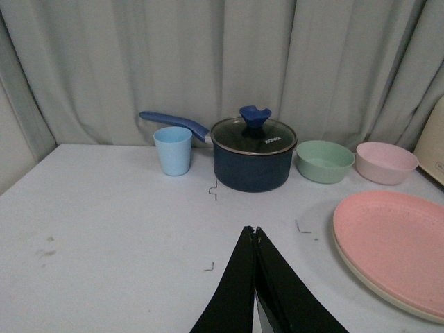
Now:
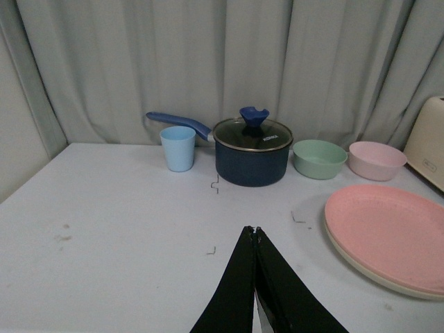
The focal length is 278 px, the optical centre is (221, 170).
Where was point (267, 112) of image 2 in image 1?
[269, 112]
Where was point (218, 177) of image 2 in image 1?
[217, 182]
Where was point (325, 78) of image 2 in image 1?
[331, 74]
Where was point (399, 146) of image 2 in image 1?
[409, 147]
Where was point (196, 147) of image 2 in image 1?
[193, 148]
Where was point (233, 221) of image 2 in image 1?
[233, 232]
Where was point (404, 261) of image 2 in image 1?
[421, 279]
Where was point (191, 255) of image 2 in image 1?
[186, 272]
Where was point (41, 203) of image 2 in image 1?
[24, 212]
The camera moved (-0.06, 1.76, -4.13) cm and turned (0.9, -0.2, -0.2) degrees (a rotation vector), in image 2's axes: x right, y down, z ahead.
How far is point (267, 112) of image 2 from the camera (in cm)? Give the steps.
Match in image 1: (269, 112)
Lens distortion: small
Corrected for the turn = (269, 112) rotated by (-0.9, 0.2, 0.2) degrees = (270, 117)
Shift in y = 117 - 112 = 5 px, too small to triangulate
Depth by eye: about 56.4 cm
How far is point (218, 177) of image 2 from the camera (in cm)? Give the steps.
Match in image 1: (217, 182)
Lens distortion: small
Corrected for the turn = (217, 182) rotated by (-0.9, 0.2, 0.2) degrees = (218, 186)
Shift in y = 186 - 177 = 9 px, too small to triangulate
Depth by eye: about 60.3 cm
